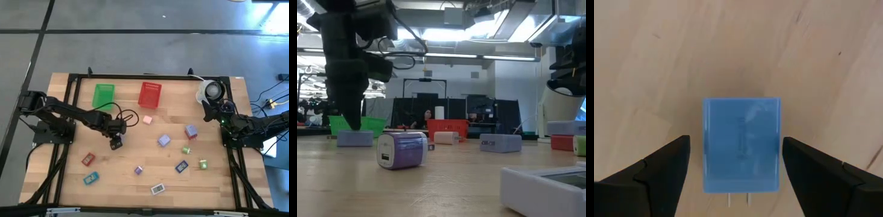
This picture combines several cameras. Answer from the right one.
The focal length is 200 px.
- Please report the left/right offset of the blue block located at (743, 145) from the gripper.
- right: 4 mm
